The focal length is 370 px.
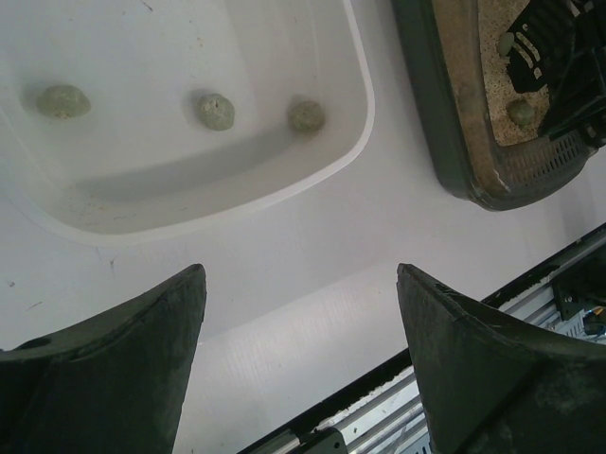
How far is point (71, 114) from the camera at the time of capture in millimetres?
271

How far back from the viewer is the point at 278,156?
1.167 ft

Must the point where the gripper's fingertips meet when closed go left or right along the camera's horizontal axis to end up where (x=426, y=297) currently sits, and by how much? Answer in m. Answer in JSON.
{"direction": "right", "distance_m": 0.039}

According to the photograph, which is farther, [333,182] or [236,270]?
[333,182]

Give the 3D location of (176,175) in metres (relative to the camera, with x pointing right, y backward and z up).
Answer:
(-0.111, -0.315, 0.045)

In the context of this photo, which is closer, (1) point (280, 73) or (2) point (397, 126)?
(1) point (280, 73)

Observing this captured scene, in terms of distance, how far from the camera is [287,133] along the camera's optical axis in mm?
361

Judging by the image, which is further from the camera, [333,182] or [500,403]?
[333,182]

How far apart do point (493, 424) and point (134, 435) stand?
8.1 cm

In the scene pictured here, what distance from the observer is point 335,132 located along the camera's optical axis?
0.345 metres

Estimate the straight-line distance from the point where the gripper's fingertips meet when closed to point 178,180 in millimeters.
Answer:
207

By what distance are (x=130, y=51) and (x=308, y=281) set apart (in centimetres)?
25.8

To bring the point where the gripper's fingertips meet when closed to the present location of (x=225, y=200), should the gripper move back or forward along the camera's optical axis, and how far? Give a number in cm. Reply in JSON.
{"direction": "forward", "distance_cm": 14.7}

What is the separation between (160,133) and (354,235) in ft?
0.709

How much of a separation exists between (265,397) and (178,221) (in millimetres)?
204

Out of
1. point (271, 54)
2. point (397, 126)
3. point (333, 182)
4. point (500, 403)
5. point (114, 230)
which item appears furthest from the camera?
point (397, 126)

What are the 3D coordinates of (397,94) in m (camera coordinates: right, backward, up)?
(0.106, -0.427, 0.156)

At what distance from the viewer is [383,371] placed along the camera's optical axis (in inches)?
16.55

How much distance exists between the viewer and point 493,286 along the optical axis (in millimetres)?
507

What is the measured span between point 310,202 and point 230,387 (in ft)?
0.628

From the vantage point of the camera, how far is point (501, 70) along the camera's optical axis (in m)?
0.487

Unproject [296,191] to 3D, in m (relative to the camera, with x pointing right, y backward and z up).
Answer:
(-0.007, -0.284, 0.028)

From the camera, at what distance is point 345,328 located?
15.55 inches

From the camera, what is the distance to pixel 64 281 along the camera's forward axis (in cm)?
28.0

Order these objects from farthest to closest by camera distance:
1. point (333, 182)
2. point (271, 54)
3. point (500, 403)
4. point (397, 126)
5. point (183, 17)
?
point (397, 126)
point (333, 182)
point (271, 54)
point (183, 17)
point (500, 403)

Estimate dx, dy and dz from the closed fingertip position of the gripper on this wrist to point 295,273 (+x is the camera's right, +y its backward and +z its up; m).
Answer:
(-0.008, -0.219, -0.027)

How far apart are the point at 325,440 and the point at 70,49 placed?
42.1cm
